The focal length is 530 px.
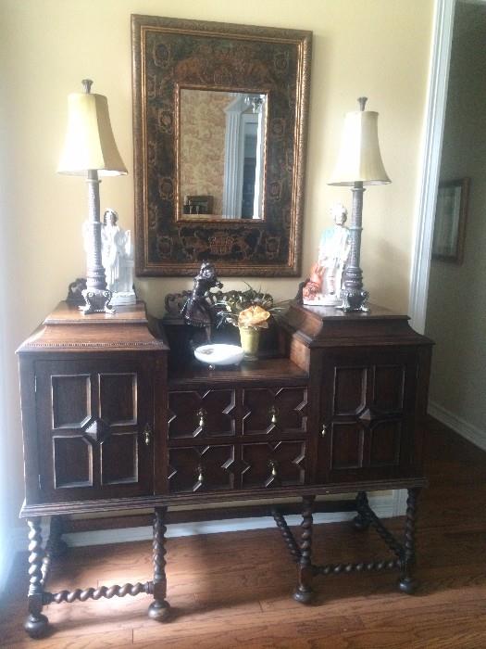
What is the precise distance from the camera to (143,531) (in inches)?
93.4

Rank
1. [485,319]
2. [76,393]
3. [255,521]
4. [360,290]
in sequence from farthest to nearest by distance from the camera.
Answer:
[485,319]
[255,521]
[360,290]
[76,393]

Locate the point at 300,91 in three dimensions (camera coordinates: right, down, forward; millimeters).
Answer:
(232, -940, 2143)

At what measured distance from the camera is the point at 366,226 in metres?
2.34

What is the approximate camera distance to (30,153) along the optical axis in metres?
2.01

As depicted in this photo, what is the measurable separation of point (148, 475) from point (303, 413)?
569mm

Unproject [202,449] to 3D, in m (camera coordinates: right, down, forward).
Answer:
(-0.14, 0.43, 1.82)

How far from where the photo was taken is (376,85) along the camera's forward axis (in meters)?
2.23

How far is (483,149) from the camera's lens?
11.0 ft

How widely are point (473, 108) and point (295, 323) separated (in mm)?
2375

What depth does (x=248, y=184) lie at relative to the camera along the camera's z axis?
7.14ft

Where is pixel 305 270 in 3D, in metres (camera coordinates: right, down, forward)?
(0.27, -0.24, 2.32)

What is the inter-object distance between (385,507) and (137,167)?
194cm

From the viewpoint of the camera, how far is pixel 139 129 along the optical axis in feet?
6.69

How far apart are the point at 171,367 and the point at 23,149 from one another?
1.00m

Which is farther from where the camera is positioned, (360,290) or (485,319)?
(485,319)

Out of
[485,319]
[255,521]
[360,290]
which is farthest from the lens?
[485,319]

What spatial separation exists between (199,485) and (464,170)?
2.85 meters

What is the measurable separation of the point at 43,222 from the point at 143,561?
4.74 ft

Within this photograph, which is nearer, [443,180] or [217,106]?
[217,106]

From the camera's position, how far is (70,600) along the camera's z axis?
180 cm

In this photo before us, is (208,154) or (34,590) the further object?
(208,154)

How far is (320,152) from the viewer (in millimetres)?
2230
